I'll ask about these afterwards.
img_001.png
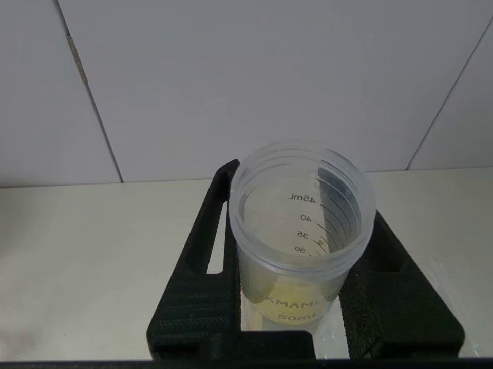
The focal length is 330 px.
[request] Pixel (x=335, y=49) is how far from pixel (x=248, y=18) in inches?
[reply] 3.6 in.
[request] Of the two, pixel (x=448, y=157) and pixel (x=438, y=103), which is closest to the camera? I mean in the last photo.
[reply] Pixel (x=438, y=103).
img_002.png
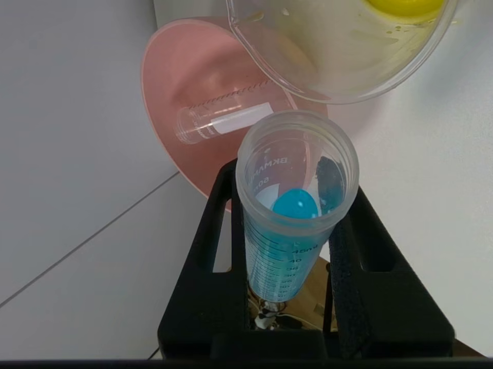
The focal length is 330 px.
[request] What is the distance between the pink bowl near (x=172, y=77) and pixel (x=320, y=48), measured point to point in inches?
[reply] 4.5 in.
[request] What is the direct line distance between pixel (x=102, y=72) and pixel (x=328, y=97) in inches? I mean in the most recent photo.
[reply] 9.2 in.
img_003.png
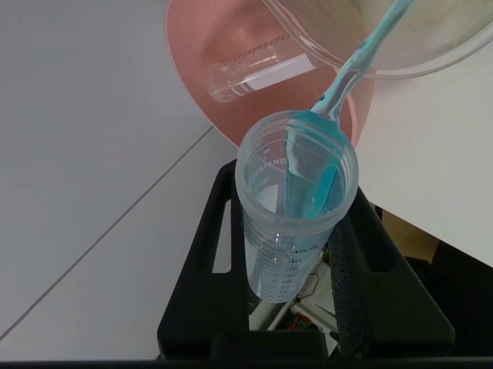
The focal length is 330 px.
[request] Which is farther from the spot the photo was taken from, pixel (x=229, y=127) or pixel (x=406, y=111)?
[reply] Pixel (x=229, y=127).
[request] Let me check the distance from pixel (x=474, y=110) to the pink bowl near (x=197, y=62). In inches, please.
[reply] 7.7 in.
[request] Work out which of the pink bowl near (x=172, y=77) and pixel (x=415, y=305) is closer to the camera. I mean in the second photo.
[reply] Pixel (x=415, y=305).
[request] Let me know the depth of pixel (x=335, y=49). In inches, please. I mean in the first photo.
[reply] 12.4 in.
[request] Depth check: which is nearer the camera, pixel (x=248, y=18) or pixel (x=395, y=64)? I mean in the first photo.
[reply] Pixel (x=248, y=18).
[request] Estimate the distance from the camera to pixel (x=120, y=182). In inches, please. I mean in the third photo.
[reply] 13.7 in.
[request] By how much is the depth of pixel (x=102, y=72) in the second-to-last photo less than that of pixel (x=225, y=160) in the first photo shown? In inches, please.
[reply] 5.2 in.
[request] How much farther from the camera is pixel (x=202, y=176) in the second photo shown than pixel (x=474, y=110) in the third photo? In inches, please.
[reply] 3.3 in.
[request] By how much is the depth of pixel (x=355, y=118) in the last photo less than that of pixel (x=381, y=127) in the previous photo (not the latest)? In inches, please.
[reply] 2.6 in.
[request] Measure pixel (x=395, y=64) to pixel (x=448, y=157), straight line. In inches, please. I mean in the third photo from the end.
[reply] 7.8 in.
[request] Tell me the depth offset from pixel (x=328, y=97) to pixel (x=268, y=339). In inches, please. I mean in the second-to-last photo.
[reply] -2.4 in.
